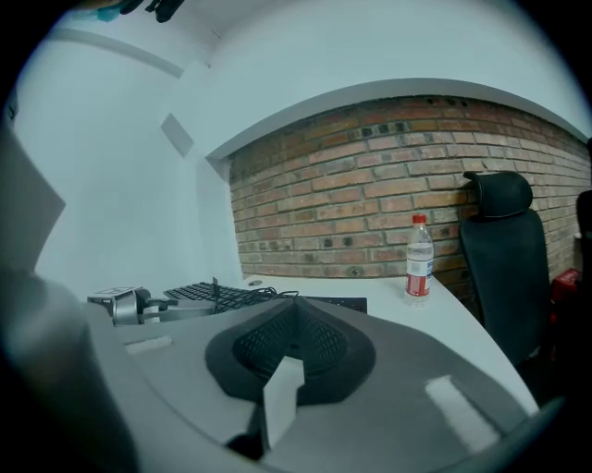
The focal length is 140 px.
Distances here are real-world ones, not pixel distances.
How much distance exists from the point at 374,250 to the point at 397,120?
556mm

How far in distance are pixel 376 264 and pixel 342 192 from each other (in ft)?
1.045

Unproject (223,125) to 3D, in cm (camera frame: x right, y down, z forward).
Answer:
(-38.4, -56.7, 57.3)

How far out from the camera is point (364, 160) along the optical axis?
48.9 centimetres

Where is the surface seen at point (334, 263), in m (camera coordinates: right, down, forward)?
(0.160, 0.130, 0.574)

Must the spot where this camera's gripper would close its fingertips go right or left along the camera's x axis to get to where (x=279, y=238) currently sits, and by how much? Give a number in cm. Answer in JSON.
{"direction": "left", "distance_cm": 7.6}

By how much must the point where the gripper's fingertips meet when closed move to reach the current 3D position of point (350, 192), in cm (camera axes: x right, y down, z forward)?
(22.0, -21.6, 42.0)

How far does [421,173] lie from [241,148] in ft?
3.068

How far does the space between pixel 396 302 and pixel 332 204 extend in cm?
42.1

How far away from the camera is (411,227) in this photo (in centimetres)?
43.7

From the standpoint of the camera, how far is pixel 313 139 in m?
0.569

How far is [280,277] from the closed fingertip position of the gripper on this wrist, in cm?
60.6

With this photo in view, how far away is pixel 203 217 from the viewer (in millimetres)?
664

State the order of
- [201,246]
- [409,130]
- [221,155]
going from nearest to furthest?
[409,130]
[201,246]
[221,155]

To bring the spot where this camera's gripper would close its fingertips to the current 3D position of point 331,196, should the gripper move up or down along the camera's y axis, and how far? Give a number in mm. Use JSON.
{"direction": "up", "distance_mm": 206}

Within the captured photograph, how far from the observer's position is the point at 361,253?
0.525 meters

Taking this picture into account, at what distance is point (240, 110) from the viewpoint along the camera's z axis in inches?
20.40

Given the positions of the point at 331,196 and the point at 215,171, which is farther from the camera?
the point at 215,171

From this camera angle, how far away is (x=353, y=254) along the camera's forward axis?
538 millimetres

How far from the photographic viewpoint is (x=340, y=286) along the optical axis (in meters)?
0.500

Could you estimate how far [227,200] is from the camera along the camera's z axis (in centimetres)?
79.8

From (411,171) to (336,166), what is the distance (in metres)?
0.300

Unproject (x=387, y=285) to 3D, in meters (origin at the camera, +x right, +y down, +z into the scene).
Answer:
(0.323, 0.186, 0.432)

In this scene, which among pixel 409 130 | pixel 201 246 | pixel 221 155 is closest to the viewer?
pixel 409 130

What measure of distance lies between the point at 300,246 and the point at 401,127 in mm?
684

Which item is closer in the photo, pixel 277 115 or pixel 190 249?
pixel 277 115
